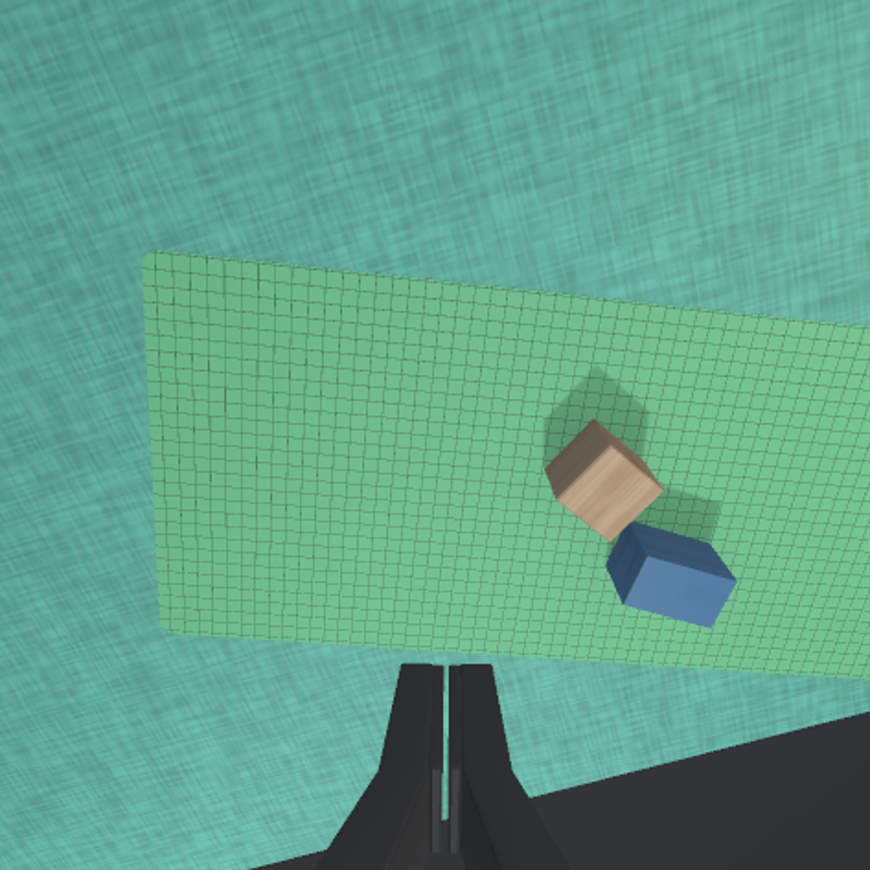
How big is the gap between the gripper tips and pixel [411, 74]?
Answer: 13.7in
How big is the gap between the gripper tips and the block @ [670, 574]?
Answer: 13.3in
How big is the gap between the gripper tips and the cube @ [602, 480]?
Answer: 11.6in
